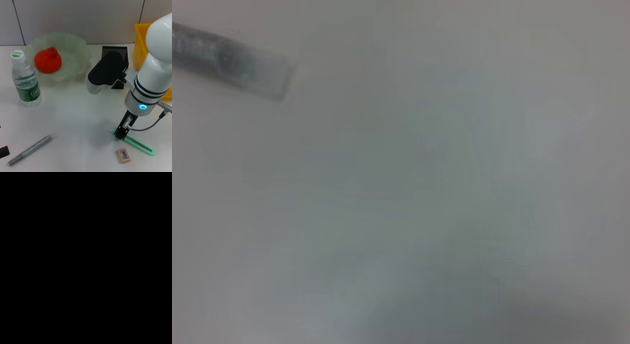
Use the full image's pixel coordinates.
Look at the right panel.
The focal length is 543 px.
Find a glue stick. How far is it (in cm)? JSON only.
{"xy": [211, 54], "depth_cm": 19.8}
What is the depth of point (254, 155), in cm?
20.3
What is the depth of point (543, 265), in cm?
19.7
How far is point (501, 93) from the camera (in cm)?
20.6
